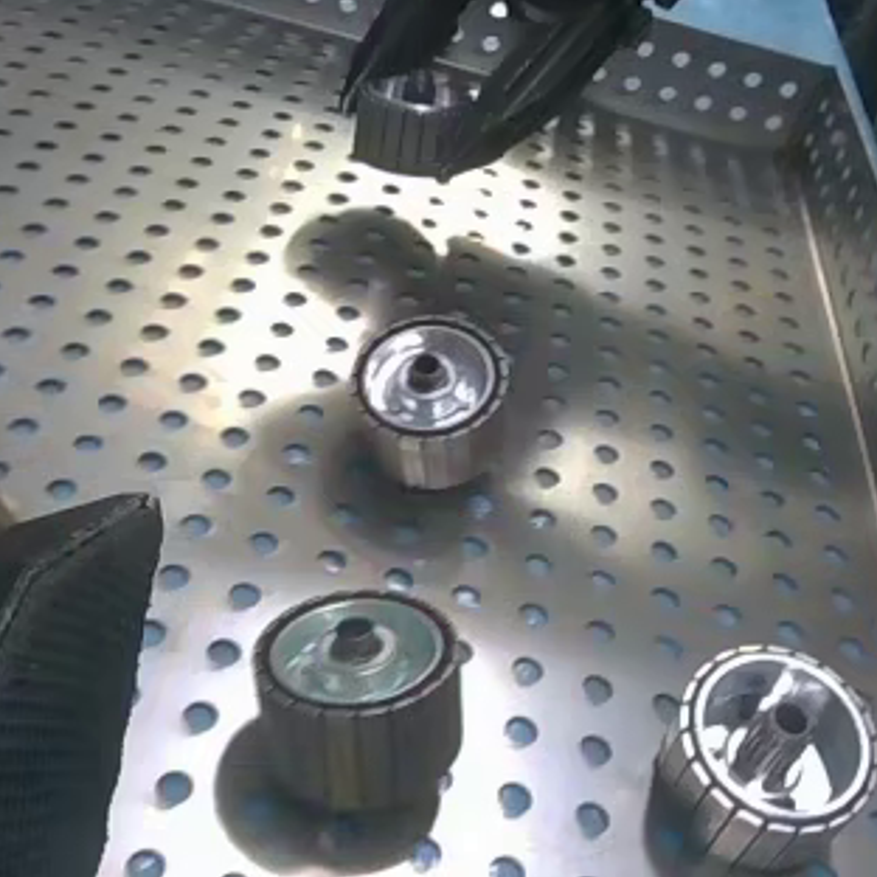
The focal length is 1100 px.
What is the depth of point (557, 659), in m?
0.23
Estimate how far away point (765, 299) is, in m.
0.36
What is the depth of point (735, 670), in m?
0.20
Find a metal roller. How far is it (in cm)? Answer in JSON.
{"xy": [771, 751], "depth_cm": 19.3}
